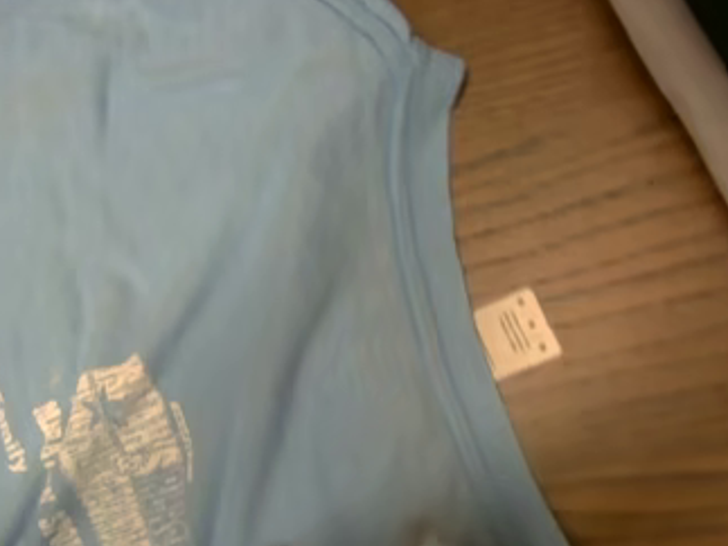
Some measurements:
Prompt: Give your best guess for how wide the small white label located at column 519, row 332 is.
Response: 2.2 centimetres

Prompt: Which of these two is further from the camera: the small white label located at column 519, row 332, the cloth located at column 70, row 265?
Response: The cloth

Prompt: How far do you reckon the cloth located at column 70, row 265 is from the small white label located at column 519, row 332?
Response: 19.0 centimetres

